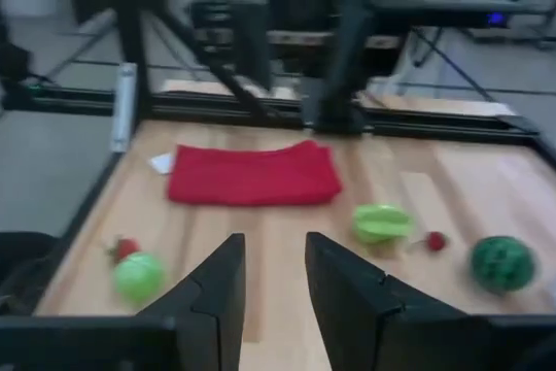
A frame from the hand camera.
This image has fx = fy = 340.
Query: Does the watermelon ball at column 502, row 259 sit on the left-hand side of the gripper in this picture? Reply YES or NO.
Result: NO.
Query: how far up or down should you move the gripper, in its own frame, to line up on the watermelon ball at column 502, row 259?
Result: 5.5in down.
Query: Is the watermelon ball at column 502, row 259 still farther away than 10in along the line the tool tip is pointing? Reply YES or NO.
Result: NO.
